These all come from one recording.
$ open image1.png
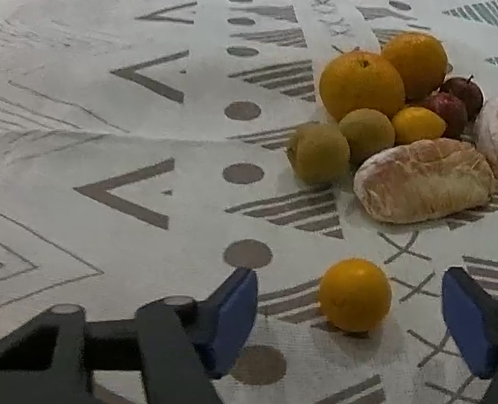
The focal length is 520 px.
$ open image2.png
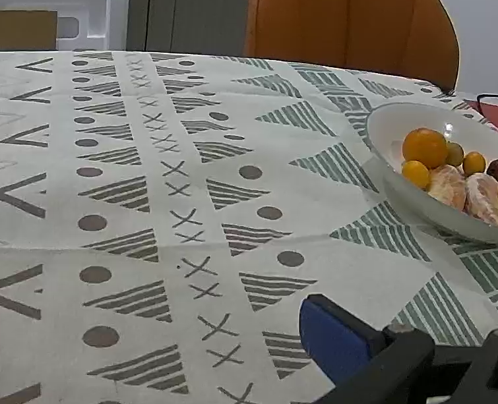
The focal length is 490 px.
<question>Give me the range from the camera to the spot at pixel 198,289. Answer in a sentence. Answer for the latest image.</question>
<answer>The camera sees the spot at pixel 198,289 at a depth of 0.283 metres.</answer>
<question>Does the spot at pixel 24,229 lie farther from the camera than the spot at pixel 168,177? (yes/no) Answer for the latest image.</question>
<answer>no</answer>
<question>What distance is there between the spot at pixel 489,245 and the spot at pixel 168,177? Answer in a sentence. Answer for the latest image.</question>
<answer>Between the spot at pixel 489,245 and the spot at pixel 168,177, the distance is 0.271 metres.</answer>
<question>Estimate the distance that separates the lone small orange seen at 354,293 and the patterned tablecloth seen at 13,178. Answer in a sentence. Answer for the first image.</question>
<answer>The lone small orange seen at 354,293 and the patterned tablecloth seen at 13,178 are 0.158 metres apart.</answer>
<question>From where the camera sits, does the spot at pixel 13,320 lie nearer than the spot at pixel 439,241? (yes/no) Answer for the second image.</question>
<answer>yes</answer>
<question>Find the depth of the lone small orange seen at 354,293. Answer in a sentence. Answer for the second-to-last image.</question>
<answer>From where the picture was taken, the lone small orange seen at 354,293 is about 0.164 metres away.</answer>
